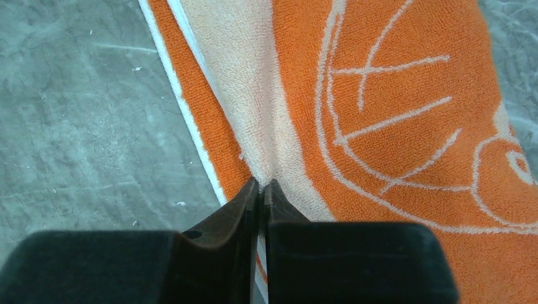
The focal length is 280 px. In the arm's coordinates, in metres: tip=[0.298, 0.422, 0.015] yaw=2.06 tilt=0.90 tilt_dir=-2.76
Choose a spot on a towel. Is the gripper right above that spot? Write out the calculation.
Towel: at (337, 92)
Where the gripper would land: (263, 184)
Offset right in the image ≈ 0.041 m
Offset up in the image ≈ 0.052 m
Image right, in the arm's axes = (cos(yaw), sin(yaw)) = (cos(2.06), sin(2.06)) = (-0.470, 0.883)
Image up, in the arm's axes = (-sin(yaw), cos(yaw)) = (-0.883, -0.470)
Move = offset right * image right + offset up * image up = 0.041 * (-0.470, 0.883) + 0.052 * (-0.883, -0.470) = (-0.065, 0.012) m
Goal = tip + move = (0.298, 0.422) + (-0.065, 0.012) = (0.233, 0.434) m
Distance to move = sqrt((-0.065)^2 + 0.012^2) = 0.066 m
Lined up (within 0.02 m)? 0.066 >= 0.02, so no
